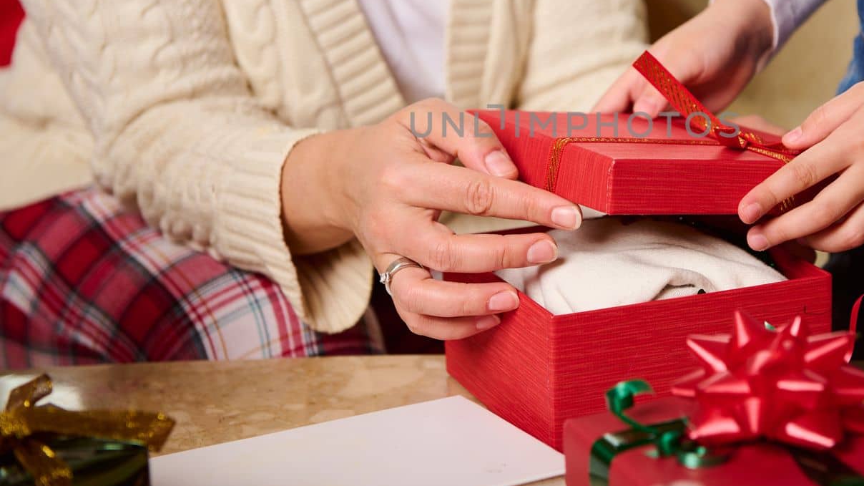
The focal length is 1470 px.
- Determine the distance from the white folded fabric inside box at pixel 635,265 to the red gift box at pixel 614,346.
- About 0.045 metres
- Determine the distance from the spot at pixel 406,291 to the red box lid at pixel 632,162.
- About 0.156 metres
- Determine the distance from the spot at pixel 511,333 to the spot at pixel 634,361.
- About 0.067 metres
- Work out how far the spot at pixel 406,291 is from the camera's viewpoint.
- About 0.779 metres
